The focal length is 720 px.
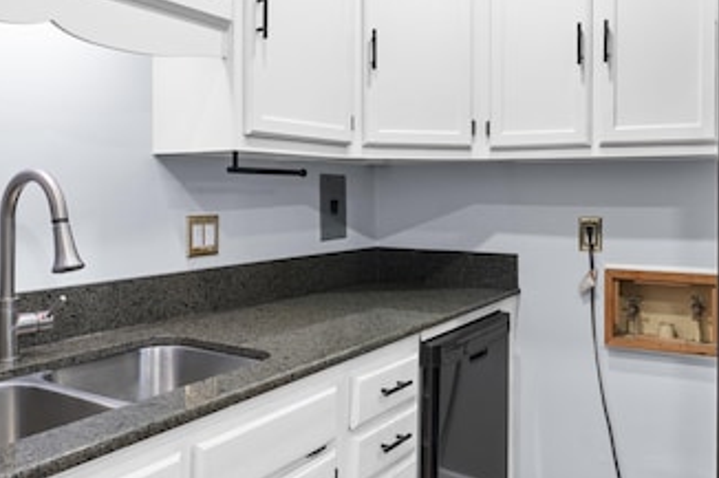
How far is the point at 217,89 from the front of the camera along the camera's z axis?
192cm

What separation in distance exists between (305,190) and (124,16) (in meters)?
1.15

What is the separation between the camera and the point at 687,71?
82.7 inches

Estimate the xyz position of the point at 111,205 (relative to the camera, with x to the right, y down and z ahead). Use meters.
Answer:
(-0.65, -0.09, 1.93)

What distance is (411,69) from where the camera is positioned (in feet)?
7.86

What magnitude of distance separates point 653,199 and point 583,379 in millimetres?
704

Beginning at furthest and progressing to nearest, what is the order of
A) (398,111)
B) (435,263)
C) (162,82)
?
1. (435,263)
2. (398,111)
3. (162,82)

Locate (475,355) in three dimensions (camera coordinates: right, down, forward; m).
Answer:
(0.37, 0.37, 2.30)

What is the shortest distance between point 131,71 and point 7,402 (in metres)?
0.91

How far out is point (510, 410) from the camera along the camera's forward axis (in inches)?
105

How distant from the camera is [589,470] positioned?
261cm

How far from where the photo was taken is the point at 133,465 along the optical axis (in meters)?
1.19

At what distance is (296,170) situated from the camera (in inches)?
95.4

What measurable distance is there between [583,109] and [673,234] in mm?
552

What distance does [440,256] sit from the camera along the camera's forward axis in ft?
9.38

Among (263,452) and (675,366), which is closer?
(263,452)

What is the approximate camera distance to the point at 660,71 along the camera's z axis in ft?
7.03

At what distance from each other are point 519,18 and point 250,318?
1.33 meters

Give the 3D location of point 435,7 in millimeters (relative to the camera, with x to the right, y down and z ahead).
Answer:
(262, -793, 2413)

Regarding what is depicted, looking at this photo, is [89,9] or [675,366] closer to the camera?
[89,9]

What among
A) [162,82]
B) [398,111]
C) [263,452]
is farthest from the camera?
[398,111]

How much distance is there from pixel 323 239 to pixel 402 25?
85 cm

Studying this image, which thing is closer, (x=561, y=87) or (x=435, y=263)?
(x=561, y=87)
